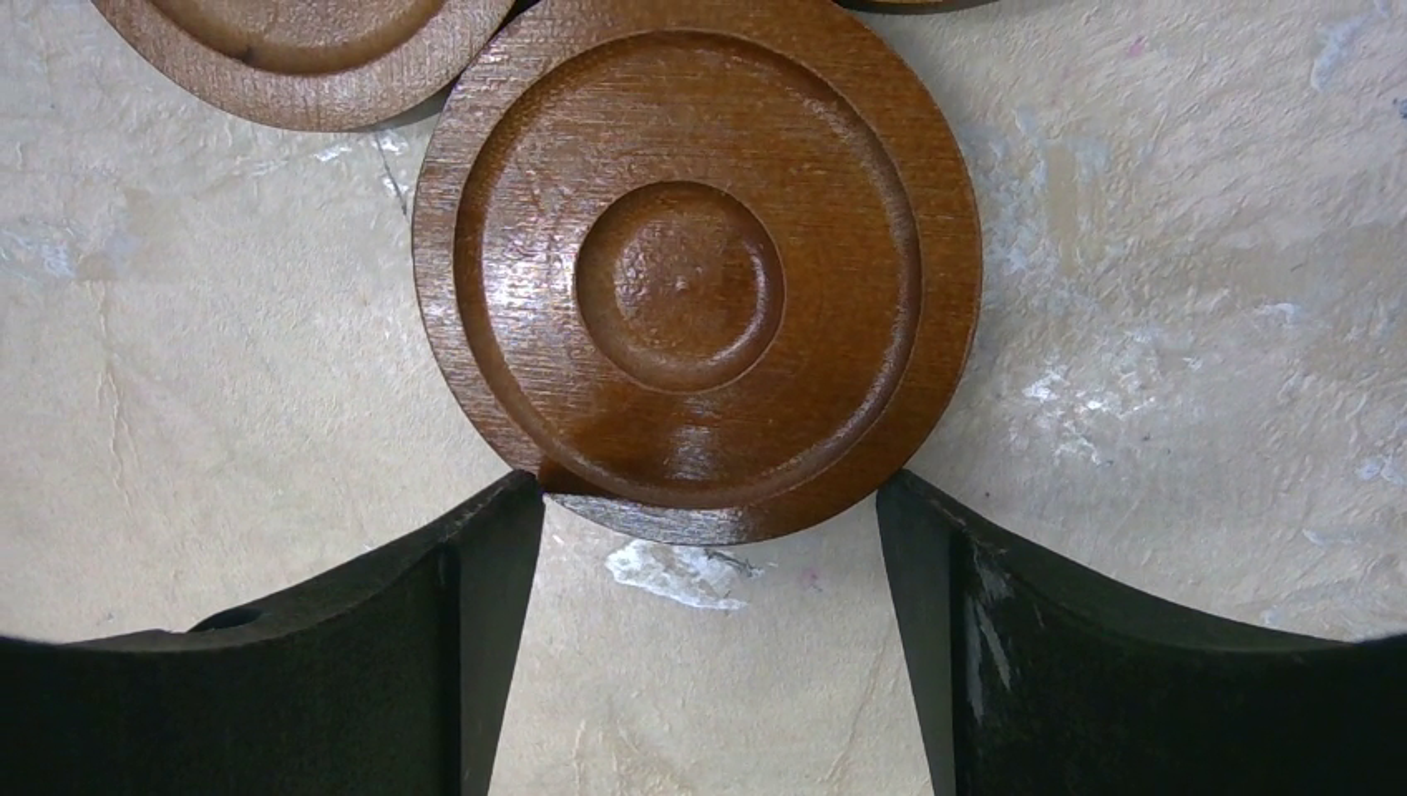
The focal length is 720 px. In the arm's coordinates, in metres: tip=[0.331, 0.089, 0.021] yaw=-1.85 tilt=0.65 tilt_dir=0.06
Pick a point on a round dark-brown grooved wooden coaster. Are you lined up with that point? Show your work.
Round dark-brown grooved wooden coaster: pixel (701, 247)
Going straight down, the gripper lands at: (709, 483)
Gap right in the image: about -0.001 m
Gap up in the image: about 0.048 m
Image right, in the arm's axes = (cos(yaw), sin(yaw)) = (cos(-1.85), sin(-1.85)) = (-0.276, -0.961)
Image up, in the arm's axes = (-sin(yaw), cos(yaw)) = (0.961, -0.276)
Move = gap right * image right + gap up * image up = -0.001 * (-0.276, -0.961) + 0.048 * (0.961, -0.276) = (0.046, -0.012) m
New position = tip + move = (0.331, 0.089) + (0.046, -0.012) = (0.377, 0.077) m
Distance to move = sqrt(0.046^2 + (-0.012)^2) = 0.048 m
Lined up (within 0.02 m)? 0.048 >= 0.02, so no
